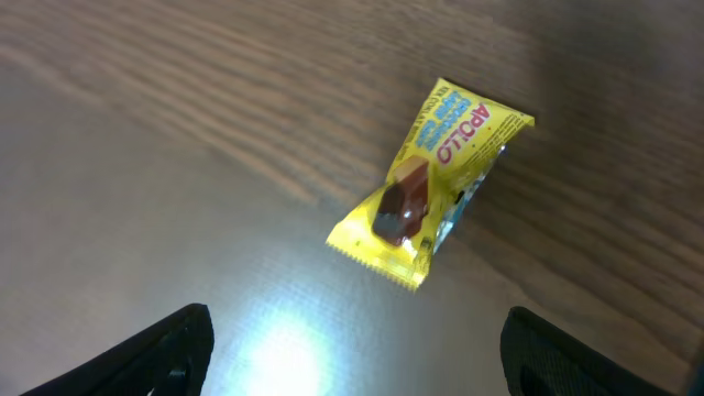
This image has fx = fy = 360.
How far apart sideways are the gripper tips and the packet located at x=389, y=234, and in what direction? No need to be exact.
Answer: 0.02 m right.
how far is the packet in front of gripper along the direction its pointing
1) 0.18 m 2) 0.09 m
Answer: 2) 0.09 m
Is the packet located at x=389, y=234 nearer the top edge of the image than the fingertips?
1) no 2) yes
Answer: 2) yes
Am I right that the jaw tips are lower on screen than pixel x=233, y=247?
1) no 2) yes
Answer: 2) yes
